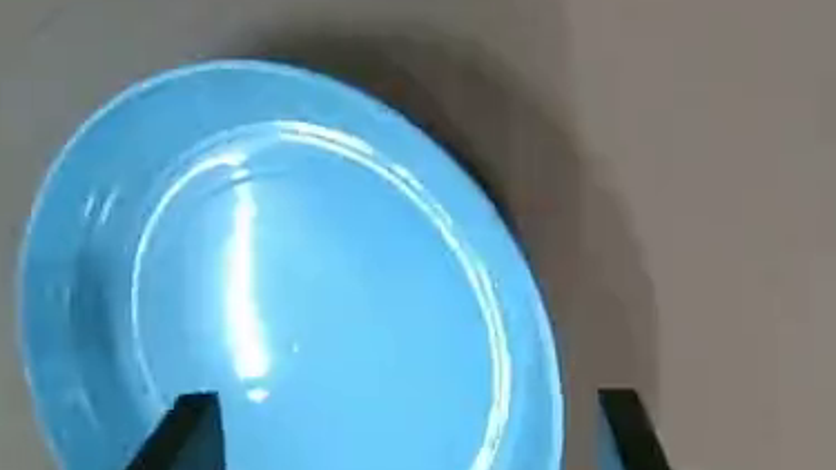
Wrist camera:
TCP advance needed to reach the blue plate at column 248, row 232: 136 mm
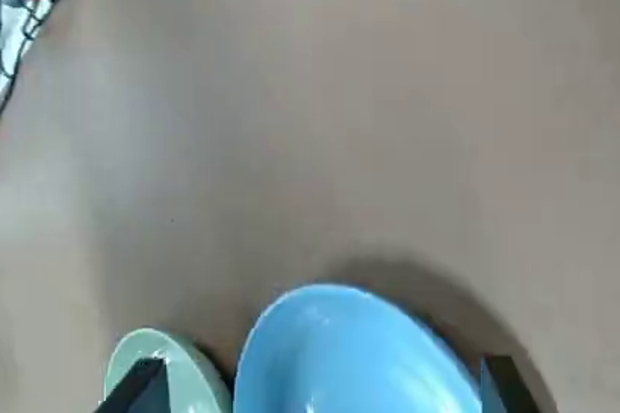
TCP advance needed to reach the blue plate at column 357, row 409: 147 mm
